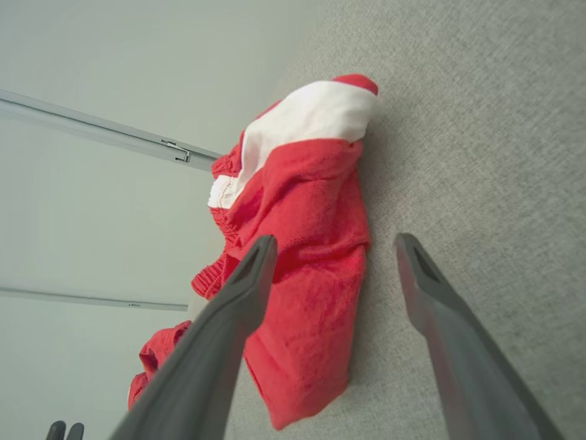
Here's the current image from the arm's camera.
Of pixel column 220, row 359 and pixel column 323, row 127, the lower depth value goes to pixel column 220, row 359.
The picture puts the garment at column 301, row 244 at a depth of 134 mm.
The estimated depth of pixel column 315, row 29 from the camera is 264 mm.
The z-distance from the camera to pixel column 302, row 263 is 137 mm.
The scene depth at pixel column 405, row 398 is 121 mm.
